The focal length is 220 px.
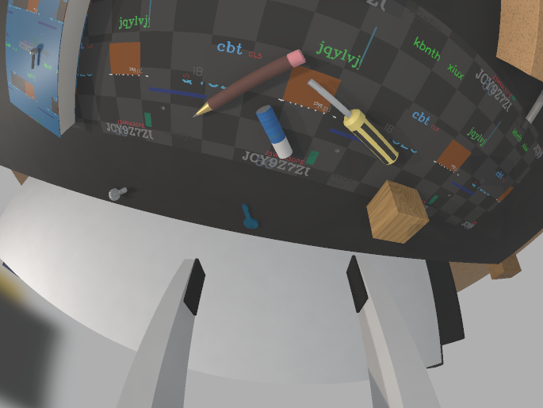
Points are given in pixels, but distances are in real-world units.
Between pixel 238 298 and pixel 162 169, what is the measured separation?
445mm

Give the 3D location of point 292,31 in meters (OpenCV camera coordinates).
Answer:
(0.014, -0.125, 0.122)

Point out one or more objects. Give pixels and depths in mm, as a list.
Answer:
- block (396, 213): 188 mm
- battery (274, 131): 177 mm
- key (248, 218): 296 mm
- screwdriver (362, 128): 158 mm
- marker (253, 80): 146 mm
- bolt (116, 193): 276 mm

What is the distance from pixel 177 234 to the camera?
656mm

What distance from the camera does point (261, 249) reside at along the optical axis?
67.8 cm

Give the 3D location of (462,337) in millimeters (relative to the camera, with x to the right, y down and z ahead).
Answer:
(1029, 736, 690)

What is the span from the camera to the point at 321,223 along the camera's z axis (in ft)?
0.96

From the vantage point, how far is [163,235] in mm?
644

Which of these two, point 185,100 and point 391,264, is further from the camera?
point 391,264

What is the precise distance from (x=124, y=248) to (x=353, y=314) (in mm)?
747

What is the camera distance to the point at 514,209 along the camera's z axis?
0.695 feet

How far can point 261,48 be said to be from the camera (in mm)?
135

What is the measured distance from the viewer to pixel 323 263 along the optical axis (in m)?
0.68

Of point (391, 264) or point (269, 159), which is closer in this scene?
point (269, 159)

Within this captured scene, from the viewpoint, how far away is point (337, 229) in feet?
0.98

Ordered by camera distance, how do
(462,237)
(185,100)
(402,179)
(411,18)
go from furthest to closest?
(462,237) > (402,179) > (185,100) > (411,18)

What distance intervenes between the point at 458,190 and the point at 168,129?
358 mm

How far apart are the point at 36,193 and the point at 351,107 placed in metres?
1.27
